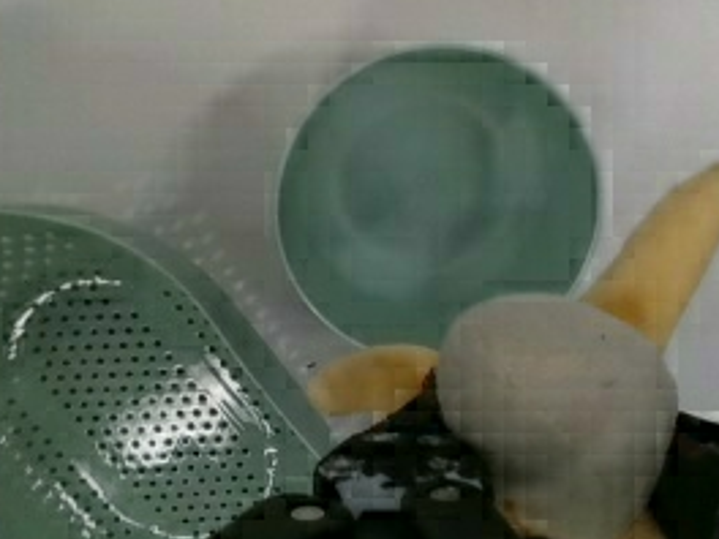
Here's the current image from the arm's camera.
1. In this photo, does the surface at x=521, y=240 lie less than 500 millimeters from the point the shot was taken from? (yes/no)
Yes.
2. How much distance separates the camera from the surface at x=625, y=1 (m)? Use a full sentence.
Measured from the camera, the surface at x=625, y=1 is 0.408 meters away.
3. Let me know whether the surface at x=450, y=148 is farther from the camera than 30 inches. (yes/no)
No.
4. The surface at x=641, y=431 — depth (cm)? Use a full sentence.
Seen from the camera, the surface at x=641, y=431 lies at a depth of 14.0 centimeters.
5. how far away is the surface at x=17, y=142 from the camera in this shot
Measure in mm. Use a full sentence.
In camera coordinates, the surface at x=17, y=142 has a depth of 415 millimeters.
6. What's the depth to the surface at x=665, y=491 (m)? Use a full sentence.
The surface at x=665, y=491 has a depth from the camera of 0.151 meters.
